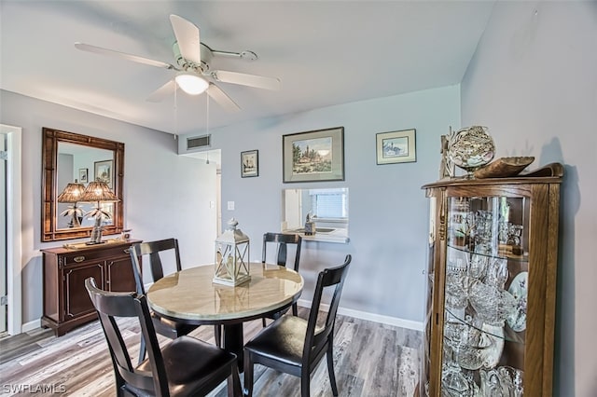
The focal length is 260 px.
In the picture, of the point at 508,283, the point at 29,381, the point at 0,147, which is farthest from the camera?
the point at 0,147

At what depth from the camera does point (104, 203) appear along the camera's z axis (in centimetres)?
333

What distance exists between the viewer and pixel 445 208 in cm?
113

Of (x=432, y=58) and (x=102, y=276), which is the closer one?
(x=432, y=58)

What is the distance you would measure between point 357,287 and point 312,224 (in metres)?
0.95

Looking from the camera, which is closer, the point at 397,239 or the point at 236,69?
the point at 236,69

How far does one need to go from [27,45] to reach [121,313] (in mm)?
2098

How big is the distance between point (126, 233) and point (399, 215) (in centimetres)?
344

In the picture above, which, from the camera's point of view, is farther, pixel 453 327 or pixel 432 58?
pixel 432 58

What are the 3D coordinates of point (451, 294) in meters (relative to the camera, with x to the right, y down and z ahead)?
(0.69, 0.44, 1.17)

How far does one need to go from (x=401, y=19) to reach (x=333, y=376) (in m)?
2.36

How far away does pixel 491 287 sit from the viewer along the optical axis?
1128mm

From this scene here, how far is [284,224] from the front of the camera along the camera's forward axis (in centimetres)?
346

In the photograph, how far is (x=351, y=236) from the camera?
9.79 ft

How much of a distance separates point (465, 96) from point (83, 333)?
436 centimetres

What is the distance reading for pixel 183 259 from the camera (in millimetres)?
4457

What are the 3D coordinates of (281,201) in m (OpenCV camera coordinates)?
(-0.23, 0.04, 3.44)

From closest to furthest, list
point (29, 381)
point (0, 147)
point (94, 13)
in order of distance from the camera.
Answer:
point (94, 13) → point (29, 381) → point (0, 147)

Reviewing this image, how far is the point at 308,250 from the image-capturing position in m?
3.24

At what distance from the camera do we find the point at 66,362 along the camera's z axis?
2152mm

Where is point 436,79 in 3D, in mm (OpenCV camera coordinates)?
(1283, -1109, 2402)

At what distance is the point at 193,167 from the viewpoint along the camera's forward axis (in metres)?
4.61

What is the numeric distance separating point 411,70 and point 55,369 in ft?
12.5
